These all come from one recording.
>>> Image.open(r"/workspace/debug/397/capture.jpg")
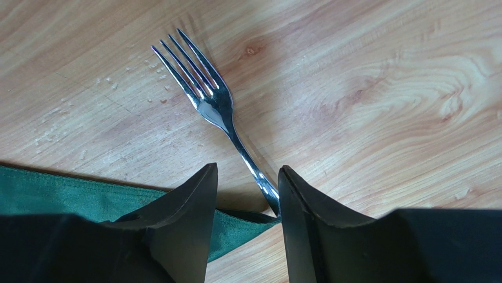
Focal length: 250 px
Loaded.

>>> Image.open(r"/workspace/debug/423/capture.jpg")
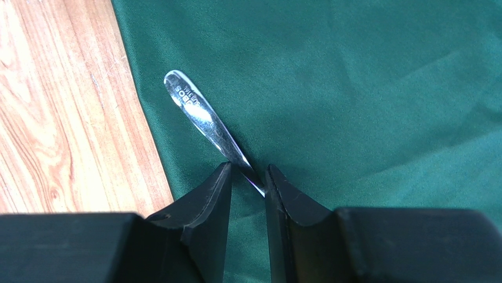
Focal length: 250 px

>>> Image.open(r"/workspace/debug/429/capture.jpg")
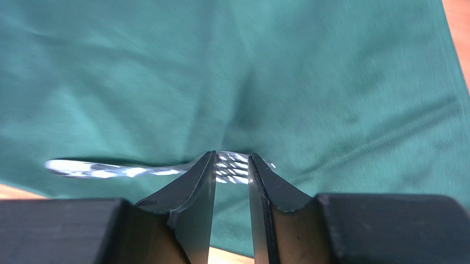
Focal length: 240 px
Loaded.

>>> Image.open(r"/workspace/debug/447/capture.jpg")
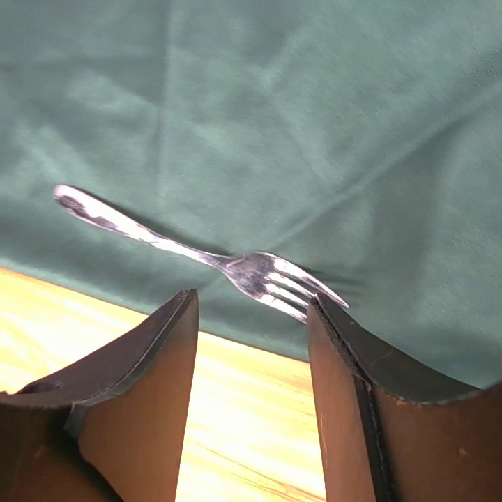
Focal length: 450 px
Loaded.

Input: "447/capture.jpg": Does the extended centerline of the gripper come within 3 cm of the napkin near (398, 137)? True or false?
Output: False
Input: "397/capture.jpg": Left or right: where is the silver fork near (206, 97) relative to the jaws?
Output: Left
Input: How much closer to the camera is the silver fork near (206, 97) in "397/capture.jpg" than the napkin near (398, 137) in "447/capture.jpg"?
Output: 3.0 cm
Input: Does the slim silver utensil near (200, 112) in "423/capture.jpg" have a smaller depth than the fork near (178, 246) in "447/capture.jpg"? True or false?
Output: True
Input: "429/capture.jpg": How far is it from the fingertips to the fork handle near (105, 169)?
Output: 9.7 cm
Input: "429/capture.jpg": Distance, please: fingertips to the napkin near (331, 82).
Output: 8.5 cm
